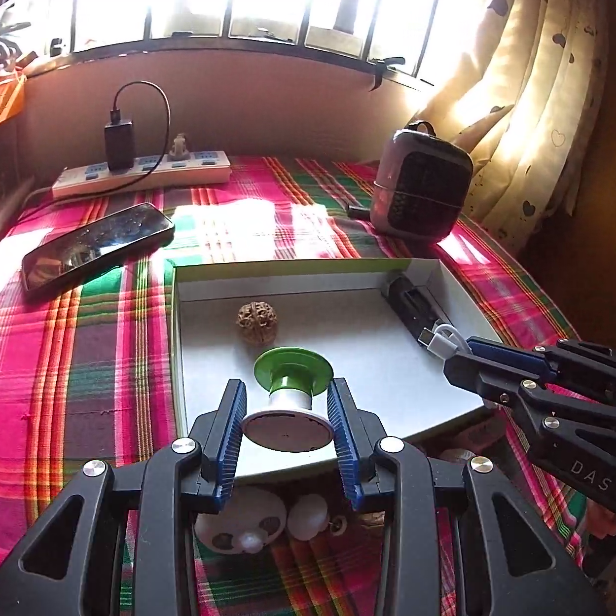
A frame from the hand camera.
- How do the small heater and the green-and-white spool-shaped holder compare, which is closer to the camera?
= green-and-white spool-shaped holder
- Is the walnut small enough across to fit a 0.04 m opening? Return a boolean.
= True
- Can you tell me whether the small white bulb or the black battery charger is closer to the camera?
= small white bulb
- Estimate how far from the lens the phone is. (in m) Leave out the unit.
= 0.245
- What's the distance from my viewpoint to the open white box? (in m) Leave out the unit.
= 0.211
